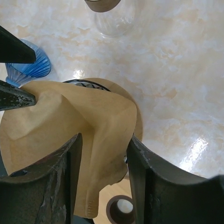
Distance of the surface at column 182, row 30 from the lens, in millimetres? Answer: It's 327 millimetres away.
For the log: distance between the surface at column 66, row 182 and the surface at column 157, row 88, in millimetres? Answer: They're about 279 millimetres apart.
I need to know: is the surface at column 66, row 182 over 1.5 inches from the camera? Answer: yes
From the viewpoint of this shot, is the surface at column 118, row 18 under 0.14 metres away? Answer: no
